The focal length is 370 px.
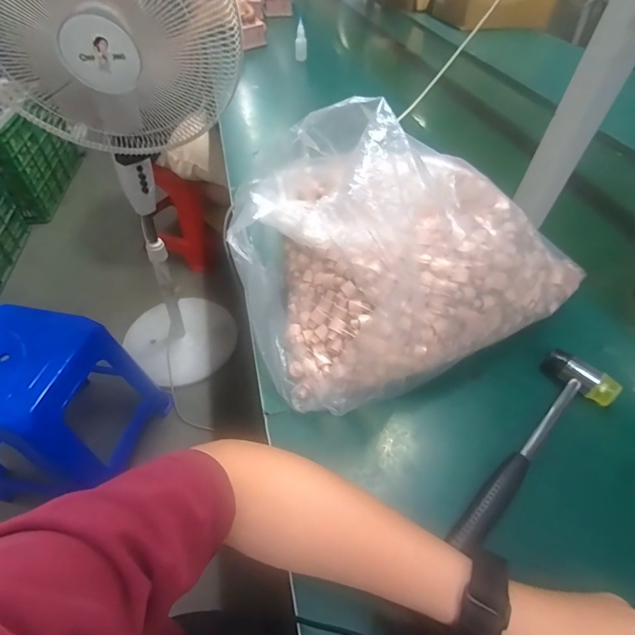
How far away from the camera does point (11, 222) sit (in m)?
1.598

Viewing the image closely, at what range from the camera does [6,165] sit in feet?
5.078

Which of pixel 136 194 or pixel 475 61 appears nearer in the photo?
pixel 136 194

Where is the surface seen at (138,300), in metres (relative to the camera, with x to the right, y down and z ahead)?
(-0.731, -0.070, 1.528)

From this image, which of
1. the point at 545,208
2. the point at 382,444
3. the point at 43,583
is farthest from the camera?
the point at 545,208

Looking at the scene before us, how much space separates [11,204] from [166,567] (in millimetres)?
1970

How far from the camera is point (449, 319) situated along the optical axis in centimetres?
35.5

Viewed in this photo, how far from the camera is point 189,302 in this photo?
1.392m

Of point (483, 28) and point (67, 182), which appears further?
point (67, 182)

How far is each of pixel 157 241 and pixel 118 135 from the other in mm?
324

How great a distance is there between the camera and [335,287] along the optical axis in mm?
381

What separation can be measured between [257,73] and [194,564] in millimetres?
1853

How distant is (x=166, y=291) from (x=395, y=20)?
164.2 cm

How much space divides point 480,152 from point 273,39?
0.979 m

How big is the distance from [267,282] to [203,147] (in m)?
0.984

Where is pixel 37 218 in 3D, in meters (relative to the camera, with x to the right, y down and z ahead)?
(-1.345, -0.473, 1.800)

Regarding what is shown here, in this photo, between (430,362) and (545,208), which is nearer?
(430,362)

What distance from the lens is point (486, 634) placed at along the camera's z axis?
221mm

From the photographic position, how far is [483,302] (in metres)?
0.352

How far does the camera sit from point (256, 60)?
158.0cm

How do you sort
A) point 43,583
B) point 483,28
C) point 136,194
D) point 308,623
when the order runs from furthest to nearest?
1. point 483,28
2. point 136,194
3. point 308,623
4. point 43,583

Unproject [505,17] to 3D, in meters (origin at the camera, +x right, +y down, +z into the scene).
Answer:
(0.712, -1.138, 1.421)

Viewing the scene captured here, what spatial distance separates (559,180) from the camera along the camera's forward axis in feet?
1.626
